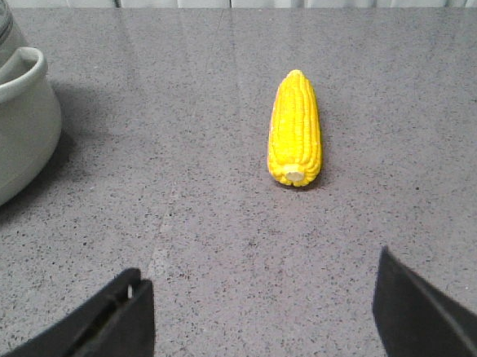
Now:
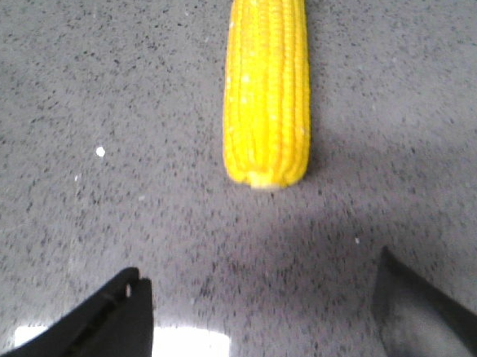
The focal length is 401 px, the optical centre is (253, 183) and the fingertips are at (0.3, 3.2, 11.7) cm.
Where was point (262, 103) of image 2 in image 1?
[291, 129]
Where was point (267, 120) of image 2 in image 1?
[294, 135]
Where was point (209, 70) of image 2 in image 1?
[259, 138]
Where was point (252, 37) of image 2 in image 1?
[286, 106]
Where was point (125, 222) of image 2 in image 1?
[201, 206]
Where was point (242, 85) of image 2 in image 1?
[280, 124]
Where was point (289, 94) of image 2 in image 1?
[307, 127]
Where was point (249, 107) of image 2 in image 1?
[284, 131]
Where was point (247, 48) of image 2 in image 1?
[283, 110]
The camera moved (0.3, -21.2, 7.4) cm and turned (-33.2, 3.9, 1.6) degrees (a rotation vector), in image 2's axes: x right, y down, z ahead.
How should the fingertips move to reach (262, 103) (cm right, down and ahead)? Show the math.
In image 1: (291, 129)
Lens distortion: small
Without the rotation = (291, 129) rotated by (33.2, -3.9, -1.6) degrees = (264, -164)
Disparity in y = -164 - 103 = -267 px
Pixels from centre = -164 - 183 = -347 px
Depth = (focal length * move down - pixels from centre * move ahead) / disparity = (401 * (-21.2) - (-347) * 7.4) / (-267) = (-8501.2 - (-2567.8)) / (-267) = -5933.4 / (-267) = 22.2 cm
Right of the camera = (x - centre x) * depth / focal length = (262 - 253) * 22.2 / 401 = 0.5 cm
Down from the camera = (y - centre y) * depth / focal length = (103 - 183) * 22.2 / 401 = -4.4 cm
Offset = (right, down, depth) - fingertips = (0.5, -4.4, 22.2) - (0.3, 3.2, 11.7) = (0.2, -7.6, 10.5) cm
Between the fingers? no
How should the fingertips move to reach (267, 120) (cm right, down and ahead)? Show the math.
In image 1: (294, 135)
Lens distortion: small
Without the rotation = (294, 135) rotated by (33.2, -3.9, -1.6) degrees = (268, -154)
Disparity in y = -154 - 120 = -274 px
Pixels from centre = -154 - 183 = -337 px
Depth = (focal length * move down - pixels from centre * move ahead) / disparity = (401 * (-21.2) - (-337) * 7.4) / (-274) = (-8501.2 - (-2493.8)) / (-274) = -6007.4 / (-274) = 21.9 cm
Right of the camera = (x - centre x) * depth / focal length = (267 - 253) * 21.9 / 401 = 0.8 cm
Down from the camera = (y - centre y) * depth / focal length = (120 - 183) * 21.9 / 401 = -3.4 cm
Offset = (right, down, depth) - fingertips = (0.8, -3.4, 21.9) - (0.3, 3.2, 11.7) = (0.5, -6.6, 10.2) cm
Between the fingers? no
